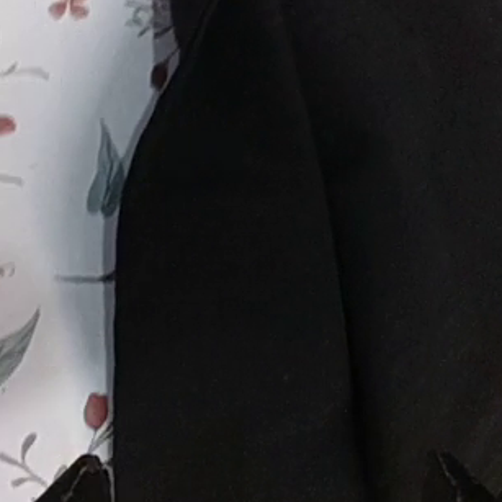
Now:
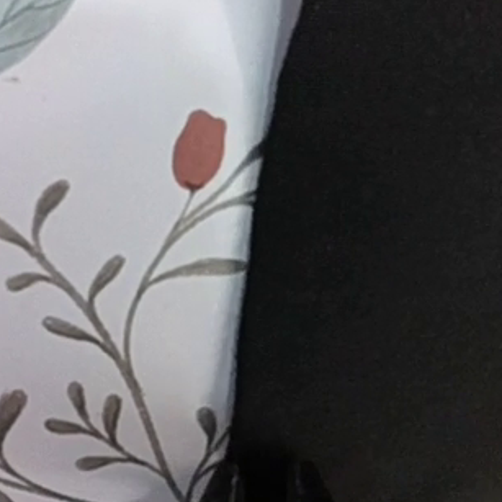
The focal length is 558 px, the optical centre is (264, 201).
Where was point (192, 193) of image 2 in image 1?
[95, 430]
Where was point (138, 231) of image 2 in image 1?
[72, 451]
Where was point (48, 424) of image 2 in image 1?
out of view
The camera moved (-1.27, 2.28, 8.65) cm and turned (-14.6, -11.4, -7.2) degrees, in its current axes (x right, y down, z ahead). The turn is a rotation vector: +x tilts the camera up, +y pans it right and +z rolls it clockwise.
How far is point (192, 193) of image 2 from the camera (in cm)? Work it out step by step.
Match in image 1: (95, 430)
Lens distortion: too large to triangulate
Estimated depth: about 7.9 cm
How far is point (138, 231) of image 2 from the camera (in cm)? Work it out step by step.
Match in image 1: (72, 451)
Lens distortion: too large to triangulate
Estimated depth: about 7.8 cm
